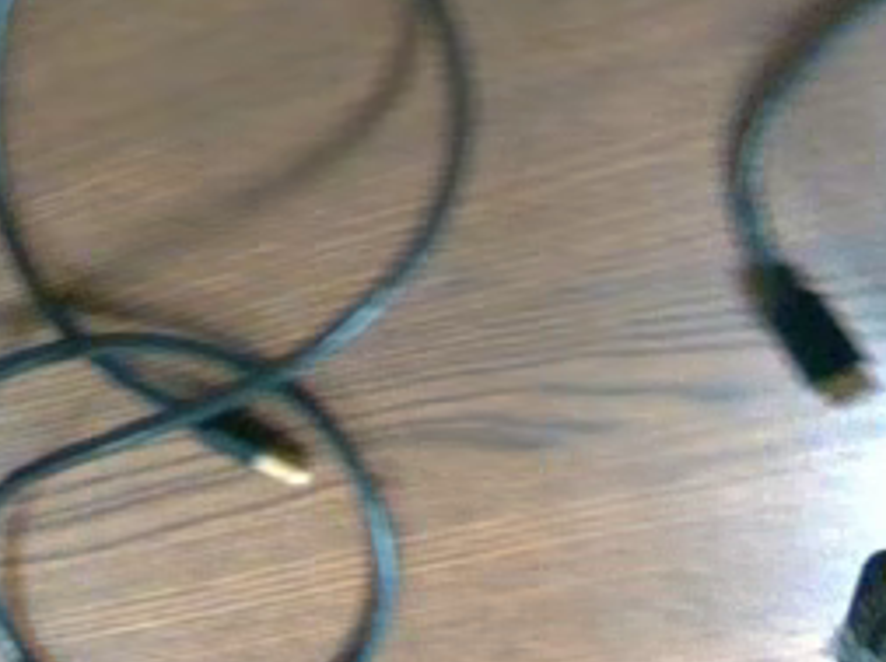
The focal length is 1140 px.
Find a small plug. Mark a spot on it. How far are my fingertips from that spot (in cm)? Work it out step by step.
Where the fingertips would meet: pixel (303, 619), depth ≈ 9.5 cm
Small plug: pixel (810, 331), depth ≈ 27.9 cm
Ahead = object depth - fingertip depth = 27.9 - 9.5 = 18.4 cm
Right of the fingertips ≈ 12.4 cm
Down from the fingertips ≈ -0.3 cm
Total distance = √(ahead² + right² + down²) = √(18.4² + 12.4² + (-0.3)²) = 22.2 cm
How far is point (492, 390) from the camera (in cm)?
30.3
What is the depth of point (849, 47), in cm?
26.6
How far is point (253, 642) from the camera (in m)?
0.34
